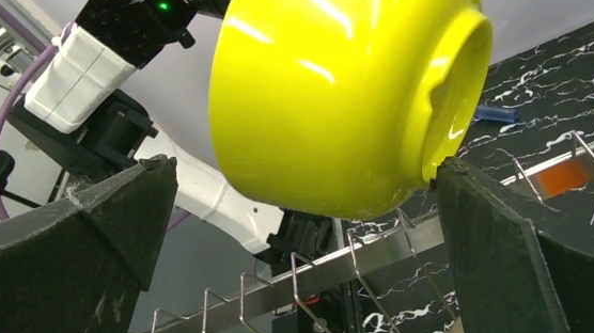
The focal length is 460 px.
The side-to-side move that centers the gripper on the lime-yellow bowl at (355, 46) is 15 millimeters right.
